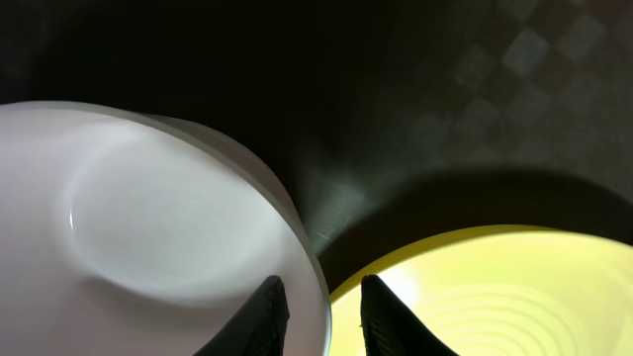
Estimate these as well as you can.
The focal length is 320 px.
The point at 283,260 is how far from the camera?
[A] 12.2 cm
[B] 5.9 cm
[A] 12.2 cm
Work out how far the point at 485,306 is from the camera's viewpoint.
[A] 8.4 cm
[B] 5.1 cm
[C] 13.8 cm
[C] 13.8 cm
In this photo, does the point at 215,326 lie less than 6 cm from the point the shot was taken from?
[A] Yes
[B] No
[B] No
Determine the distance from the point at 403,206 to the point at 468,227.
2.8 cm
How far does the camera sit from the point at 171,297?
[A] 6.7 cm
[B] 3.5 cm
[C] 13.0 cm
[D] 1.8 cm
[C] 13.0 cm
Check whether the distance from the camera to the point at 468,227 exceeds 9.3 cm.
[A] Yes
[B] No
[A] Yes
